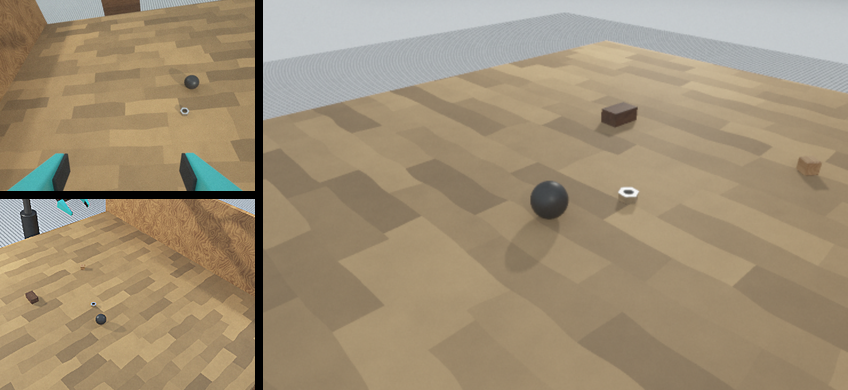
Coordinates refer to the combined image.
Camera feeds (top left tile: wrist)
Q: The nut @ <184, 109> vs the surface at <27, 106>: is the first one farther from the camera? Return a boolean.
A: False
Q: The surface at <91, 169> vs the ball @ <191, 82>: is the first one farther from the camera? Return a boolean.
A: False
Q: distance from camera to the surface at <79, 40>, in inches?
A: 29.4 in
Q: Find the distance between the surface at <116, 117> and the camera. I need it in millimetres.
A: 471 mm
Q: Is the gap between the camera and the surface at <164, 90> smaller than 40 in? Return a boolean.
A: True
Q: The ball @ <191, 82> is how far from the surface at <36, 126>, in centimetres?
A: 44.2 cm
